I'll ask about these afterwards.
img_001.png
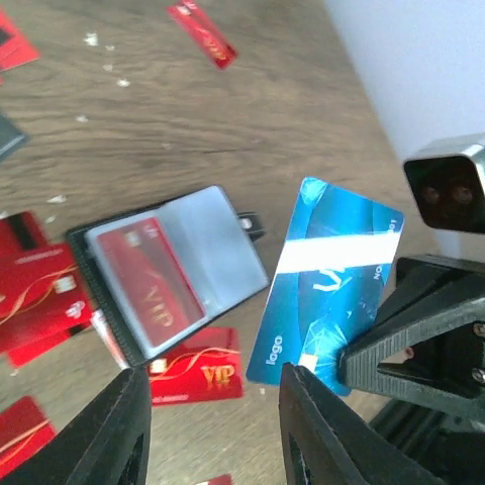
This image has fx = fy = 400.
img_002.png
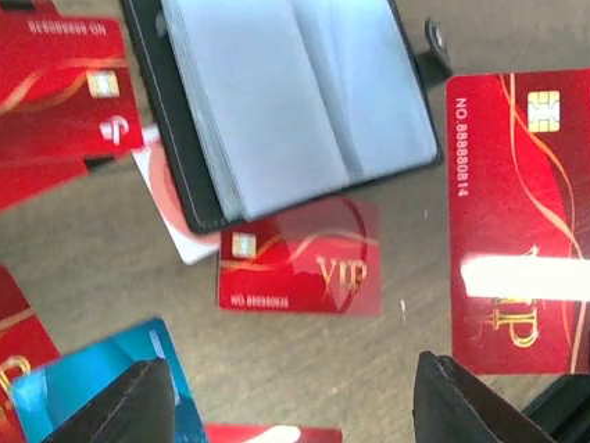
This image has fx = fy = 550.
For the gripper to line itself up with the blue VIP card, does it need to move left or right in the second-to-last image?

Right.

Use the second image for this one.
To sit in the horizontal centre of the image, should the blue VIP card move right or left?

Right.

